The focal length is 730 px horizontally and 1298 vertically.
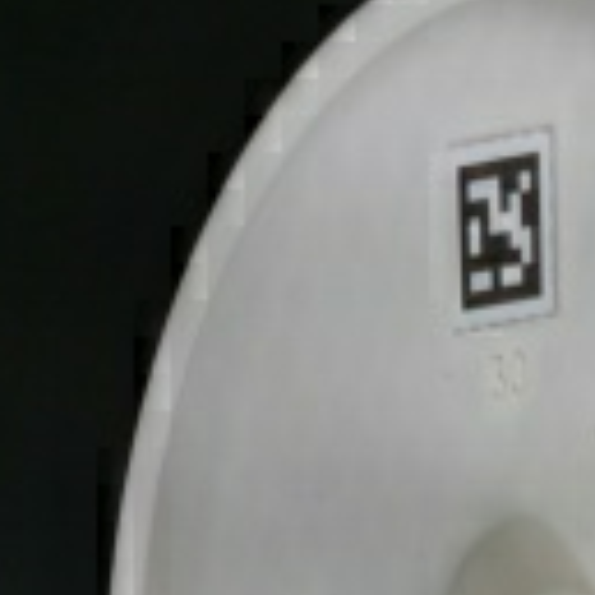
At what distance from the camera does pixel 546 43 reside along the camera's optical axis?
172 millimetres

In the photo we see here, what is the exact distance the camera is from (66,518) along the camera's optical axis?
180 millimetres

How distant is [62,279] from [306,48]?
0.07 meters

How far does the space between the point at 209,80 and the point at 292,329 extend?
0.126 ft

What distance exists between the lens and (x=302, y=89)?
15.9cm

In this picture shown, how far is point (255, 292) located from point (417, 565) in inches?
2.21

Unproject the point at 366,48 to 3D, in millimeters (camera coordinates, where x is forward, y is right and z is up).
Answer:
(160, 15, 31)

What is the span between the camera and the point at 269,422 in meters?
0.18

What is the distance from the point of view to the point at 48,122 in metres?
0.17

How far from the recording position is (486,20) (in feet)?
0.56

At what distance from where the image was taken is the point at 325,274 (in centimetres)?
17.4

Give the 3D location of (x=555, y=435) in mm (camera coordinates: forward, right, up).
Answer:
(181, 65, -20)

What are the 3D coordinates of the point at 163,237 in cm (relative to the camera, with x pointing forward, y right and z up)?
(17.5, -3.2, 0.8)

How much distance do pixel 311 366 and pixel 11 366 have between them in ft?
0.23

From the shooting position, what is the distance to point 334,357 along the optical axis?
17.6 centimetres

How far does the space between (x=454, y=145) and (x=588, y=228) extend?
0.117 feet

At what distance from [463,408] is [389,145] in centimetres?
4.1

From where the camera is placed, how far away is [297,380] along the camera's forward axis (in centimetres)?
17.6
